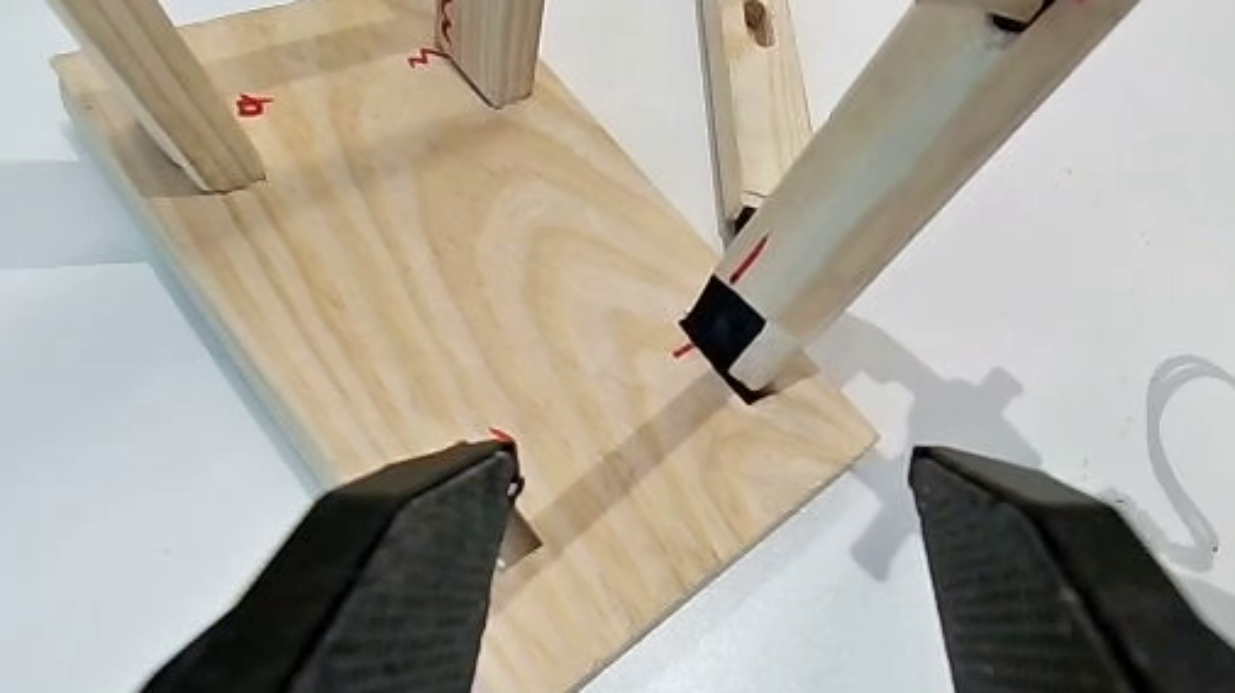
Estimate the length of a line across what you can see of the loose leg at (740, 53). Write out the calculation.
True span ~ 4.1 cm
Edge pixels: (703, 57), (797, 48)
Span in the image = sqrt((797 - 703)**2 + (57 - 48)**2) = 94 px
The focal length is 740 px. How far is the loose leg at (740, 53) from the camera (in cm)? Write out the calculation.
Distance = focal length * true span / span in the image = 740 * 4.1 / 94 = 32.3 cm
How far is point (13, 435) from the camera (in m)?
0.19
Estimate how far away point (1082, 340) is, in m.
0.31
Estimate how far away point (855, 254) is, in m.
0.19
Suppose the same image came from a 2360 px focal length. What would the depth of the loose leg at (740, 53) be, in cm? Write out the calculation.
Distance = focal length * true span / span in the image = 2360 * 4.1 / 94 = 102.9 cm
